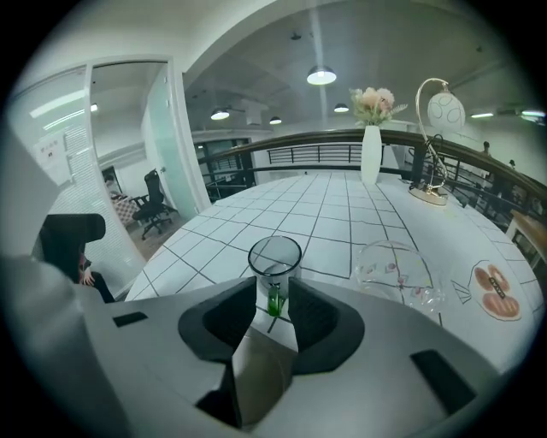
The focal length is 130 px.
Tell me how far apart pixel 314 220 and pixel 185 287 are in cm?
24.7

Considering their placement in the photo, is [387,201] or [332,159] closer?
[387,201]

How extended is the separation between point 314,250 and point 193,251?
210 mm

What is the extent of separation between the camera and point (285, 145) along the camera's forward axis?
0.869 m

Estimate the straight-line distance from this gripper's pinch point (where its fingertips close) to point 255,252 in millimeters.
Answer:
35

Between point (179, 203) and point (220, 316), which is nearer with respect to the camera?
point (220, 316)

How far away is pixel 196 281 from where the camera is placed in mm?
156

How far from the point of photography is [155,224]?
6.876 feet

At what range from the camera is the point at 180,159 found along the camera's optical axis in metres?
1.255

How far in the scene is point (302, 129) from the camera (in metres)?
4.738

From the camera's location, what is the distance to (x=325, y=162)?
5.227m

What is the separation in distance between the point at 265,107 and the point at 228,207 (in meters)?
5.359

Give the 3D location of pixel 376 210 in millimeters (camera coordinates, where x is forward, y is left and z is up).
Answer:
(253, -237, 14)

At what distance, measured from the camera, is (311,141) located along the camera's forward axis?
75.0cm

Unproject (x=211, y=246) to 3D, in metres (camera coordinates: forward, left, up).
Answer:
(0.220, 0.114, -0.056)

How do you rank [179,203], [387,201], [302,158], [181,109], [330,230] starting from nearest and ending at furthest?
[330,230] < [387,201] < [181,109] < [179,203] < [302,158]

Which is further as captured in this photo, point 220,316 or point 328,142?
point 328,142

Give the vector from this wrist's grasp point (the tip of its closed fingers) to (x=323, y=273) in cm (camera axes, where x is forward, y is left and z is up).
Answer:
(4.1, -6.9, -1.8)

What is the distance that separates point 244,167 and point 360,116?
104.6 cm

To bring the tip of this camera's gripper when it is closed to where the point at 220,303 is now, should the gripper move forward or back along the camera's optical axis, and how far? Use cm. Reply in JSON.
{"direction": "back", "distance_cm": 4.8}

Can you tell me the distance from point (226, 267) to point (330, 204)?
26.5 centimetres

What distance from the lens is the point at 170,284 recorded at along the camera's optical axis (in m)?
0.149

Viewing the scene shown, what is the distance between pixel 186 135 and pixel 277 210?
161.0 cm

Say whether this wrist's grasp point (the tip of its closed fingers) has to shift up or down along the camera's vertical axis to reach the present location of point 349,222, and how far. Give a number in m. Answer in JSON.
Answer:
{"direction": "up", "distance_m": 0.040}

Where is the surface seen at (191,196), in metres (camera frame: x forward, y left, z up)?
(1.483, 1.045, 0.251)

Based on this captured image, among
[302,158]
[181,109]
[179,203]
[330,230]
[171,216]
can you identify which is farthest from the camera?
[302,158]

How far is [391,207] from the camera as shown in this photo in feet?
0.833
